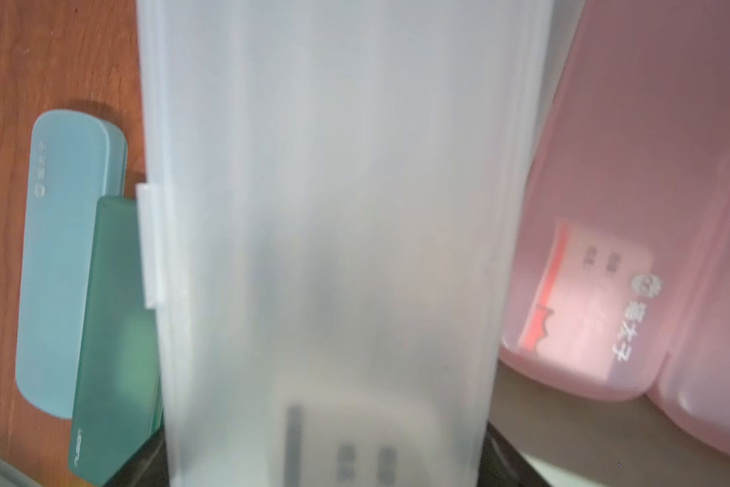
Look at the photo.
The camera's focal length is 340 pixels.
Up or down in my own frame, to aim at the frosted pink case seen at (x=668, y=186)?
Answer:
Up.
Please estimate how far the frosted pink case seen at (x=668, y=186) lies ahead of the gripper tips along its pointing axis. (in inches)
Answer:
3.1 in.
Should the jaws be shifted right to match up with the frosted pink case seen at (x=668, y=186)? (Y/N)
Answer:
Y.
